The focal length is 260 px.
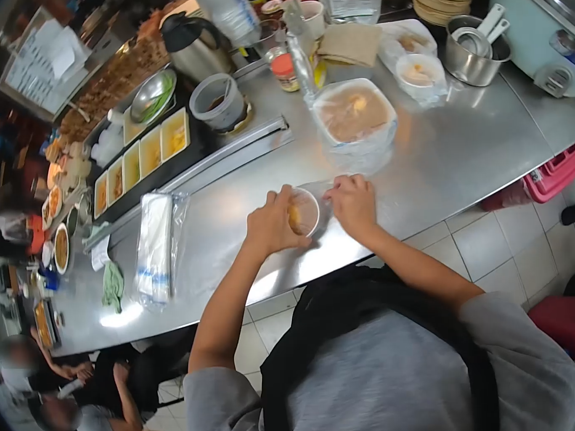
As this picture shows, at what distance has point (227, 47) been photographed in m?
0.665

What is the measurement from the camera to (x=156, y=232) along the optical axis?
2.124 ft

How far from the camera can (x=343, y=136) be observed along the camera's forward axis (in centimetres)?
49.6

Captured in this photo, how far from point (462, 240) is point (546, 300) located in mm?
865

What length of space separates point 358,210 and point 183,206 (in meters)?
0.446

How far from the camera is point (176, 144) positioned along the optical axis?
659 mm

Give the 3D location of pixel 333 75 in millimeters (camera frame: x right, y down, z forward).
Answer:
(103, -350, 568)

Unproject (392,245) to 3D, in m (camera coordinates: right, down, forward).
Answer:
(0.179, 0.053, 0.415)

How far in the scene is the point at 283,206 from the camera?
18.78 inches

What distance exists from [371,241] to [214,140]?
0.460 metres

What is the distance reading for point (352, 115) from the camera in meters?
0.497

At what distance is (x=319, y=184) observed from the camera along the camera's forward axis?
0.525 meters

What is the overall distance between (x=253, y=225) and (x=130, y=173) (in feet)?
1.537

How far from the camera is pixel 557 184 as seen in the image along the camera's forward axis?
1.878 feet

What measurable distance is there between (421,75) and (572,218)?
5.870 feet

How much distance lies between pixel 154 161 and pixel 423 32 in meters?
0.833

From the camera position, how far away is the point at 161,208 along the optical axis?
65.4 cm

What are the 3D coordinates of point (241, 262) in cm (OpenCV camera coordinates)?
(-7.6, 7.5, 40.8)
